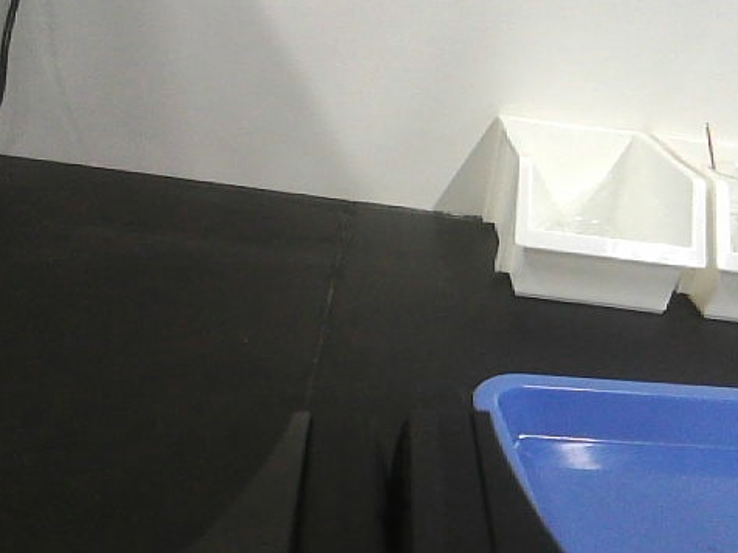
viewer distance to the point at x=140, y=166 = 0.81 m.
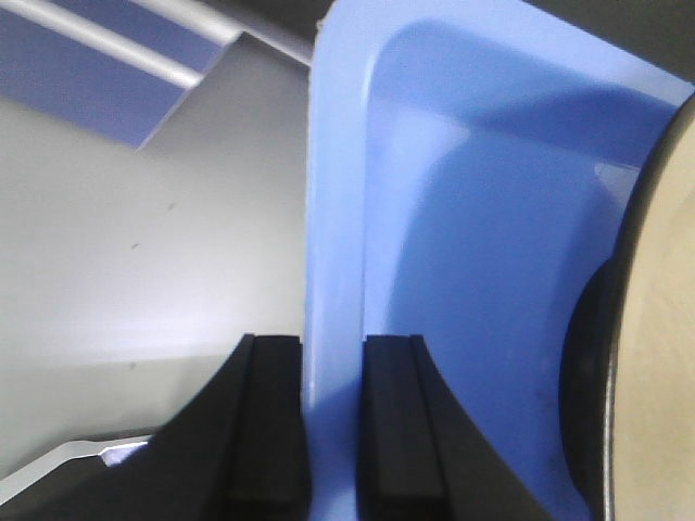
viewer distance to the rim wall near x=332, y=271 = 0.11 m.
